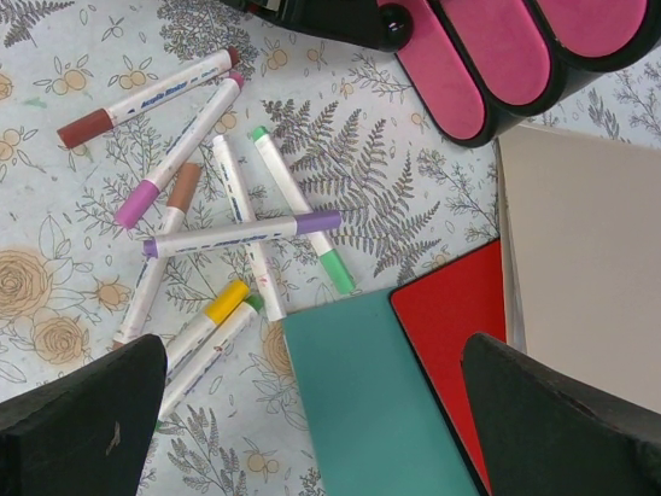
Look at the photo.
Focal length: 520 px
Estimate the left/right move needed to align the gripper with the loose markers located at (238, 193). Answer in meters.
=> Should be 0.049 meters left.
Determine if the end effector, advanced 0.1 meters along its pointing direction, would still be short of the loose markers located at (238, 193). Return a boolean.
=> True
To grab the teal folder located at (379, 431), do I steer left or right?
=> Right, that's it.
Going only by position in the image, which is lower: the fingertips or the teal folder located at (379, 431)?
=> In the image, the teal folder located at (379, 431) appears lower than the fingertips.
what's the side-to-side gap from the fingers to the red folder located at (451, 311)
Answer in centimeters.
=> Best guess: 9.6 centimeters right.
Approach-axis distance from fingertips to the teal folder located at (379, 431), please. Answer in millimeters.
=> Something like 65 millimeters.
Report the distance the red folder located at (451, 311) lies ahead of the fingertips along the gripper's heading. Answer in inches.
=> That'd be 5.4 inches.
